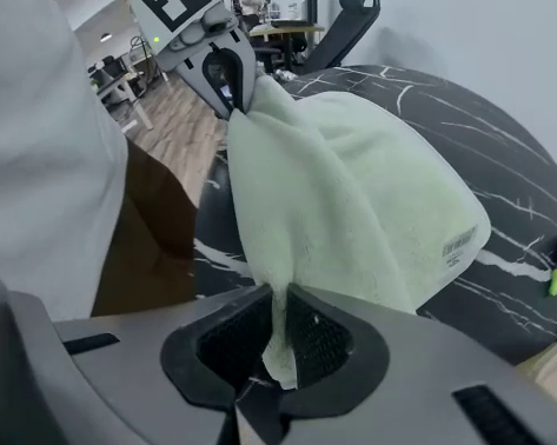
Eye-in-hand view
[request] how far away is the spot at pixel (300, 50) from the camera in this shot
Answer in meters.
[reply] 1.80 m or so.
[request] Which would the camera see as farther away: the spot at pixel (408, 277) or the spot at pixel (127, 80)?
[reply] The spot at pixel (127, 80) is deeper.
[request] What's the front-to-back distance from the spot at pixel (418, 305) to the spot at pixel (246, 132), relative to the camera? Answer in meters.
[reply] About 0.05 m.
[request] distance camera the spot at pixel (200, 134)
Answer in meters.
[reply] That's 1.49 m.
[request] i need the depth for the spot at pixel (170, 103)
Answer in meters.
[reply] It's about 2.08 m away.
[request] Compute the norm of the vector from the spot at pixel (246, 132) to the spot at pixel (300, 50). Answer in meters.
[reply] Looks like 2.85 m.
